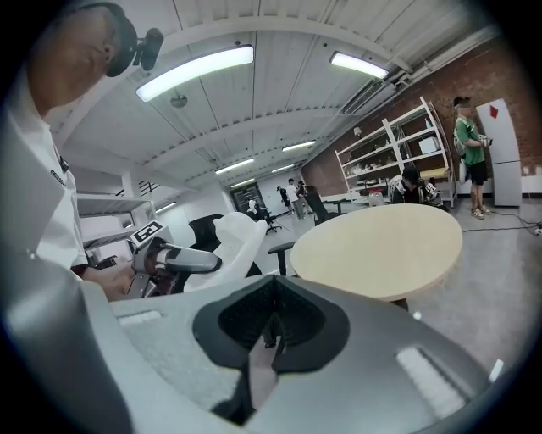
<question>Need depth of the spot at (181, 205) from the camera. Round it.</question>
<answer>about 433 centimeters</answer>
<question>Which one is more distant from the lens: the spot at (321, 275) or the spot at (313, 201)?</question>
<answer>the spot at (313, 201)</answer>
<question>How far does the camera sit from the spot at (205, 150)? Round it.</question>
<answer>about 262 centimeters</answer>
